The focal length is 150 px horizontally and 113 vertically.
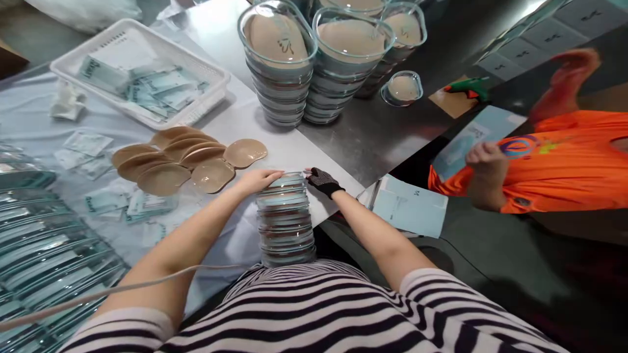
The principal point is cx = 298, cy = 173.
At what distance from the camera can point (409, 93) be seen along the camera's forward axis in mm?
592

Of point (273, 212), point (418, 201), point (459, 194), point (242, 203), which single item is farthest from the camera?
point (459, 194)

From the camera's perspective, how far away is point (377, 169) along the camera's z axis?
1.970 feet

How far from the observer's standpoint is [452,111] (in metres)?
0.654

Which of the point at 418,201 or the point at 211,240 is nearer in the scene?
the point at 211,240

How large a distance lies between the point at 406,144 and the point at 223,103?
781 millimetres

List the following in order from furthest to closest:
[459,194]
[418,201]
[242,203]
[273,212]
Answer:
1. [459,194]
2. [418,201]
3. [242,203]
4. [273,212]

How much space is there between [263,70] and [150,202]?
60.9 centimetres

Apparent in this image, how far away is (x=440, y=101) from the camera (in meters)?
0.662

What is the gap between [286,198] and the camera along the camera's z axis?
1.534 ft

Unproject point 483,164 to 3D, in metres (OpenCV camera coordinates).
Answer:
(0.506, -0.033, 0.424)

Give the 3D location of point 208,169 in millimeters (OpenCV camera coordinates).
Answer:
(-293, -18, 501)

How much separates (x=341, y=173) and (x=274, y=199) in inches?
11.13

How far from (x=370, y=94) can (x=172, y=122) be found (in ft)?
2.347

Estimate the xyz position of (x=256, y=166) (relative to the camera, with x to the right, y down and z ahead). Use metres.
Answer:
(-0.153, -0.032, 0.553)

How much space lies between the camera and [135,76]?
496 millimetres

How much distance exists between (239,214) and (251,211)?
0.127 ft

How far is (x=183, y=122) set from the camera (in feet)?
1.618

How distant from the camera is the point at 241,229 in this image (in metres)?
0.527

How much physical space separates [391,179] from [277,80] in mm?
557

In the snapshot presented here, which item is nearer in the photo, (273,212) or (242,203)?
(273,212)

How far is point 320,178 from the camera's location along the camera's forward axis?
450 mm
